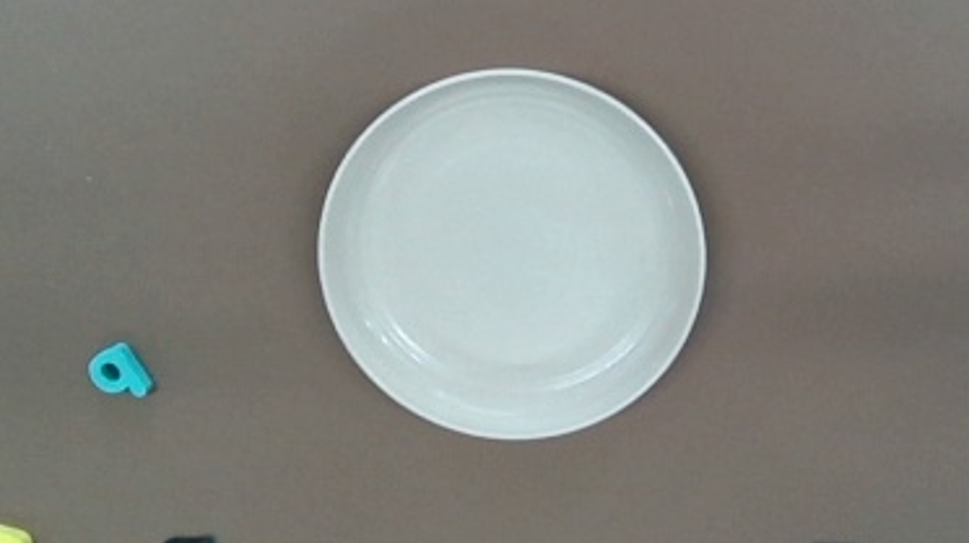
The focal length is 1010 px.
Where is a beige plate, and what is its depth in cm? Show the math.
Location: (515, 253)
Edge pixels: (318, 254), (705, 254)
Apparent size = 705 - 318 = 387 px
Real size ≈ 19.9 cm
Depth = focal length * real size / apparent size = 1010 * 19.9 / 387 = 51.9 cm
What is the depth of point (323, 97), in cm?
52.3
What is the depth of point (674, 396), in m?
0.56
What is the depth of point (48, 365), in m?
0.56
